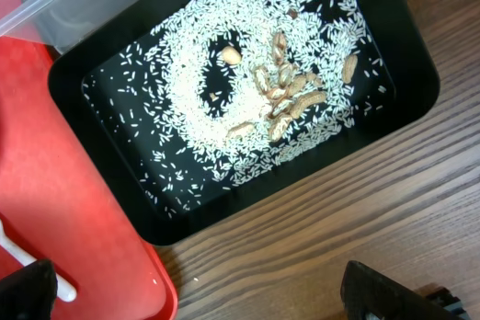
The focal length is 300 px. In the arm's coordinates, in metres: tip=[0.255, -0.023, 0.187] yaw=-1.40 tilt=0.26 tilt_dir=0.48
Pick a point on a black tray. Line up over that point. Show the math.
Black tray: pixel (410, 72)
Spot straight below the gripper: (215, 163)
Error right in the image ≈ 0.155 m
Error up in the image ≈ 0.082 m
Image right, in the arm's axes = (cos(yaw), sin(yaw)) = (cos(-1.40), sin(-1.40)) = (0.170, -0.985)
Image up, in the arm's axes = (-sin(yaw), cos(yaw)) = (0.985, 0.170)
Move = error right × image right + error up × image up = 0.155 × (0.170, -0.985) + 0.082 × (0.985, 0.170) = (0.107, -0.139) m
Goal = tip + move = (0.255, -0.023) + (0.107, -0.139) = (0.362, -0.162) m
Distance to move = √(0.107² + (-0.139)²) = 0.175 m
Lined up before moving (within 0.02 m)? 0.175 ≥ 0.02, so no
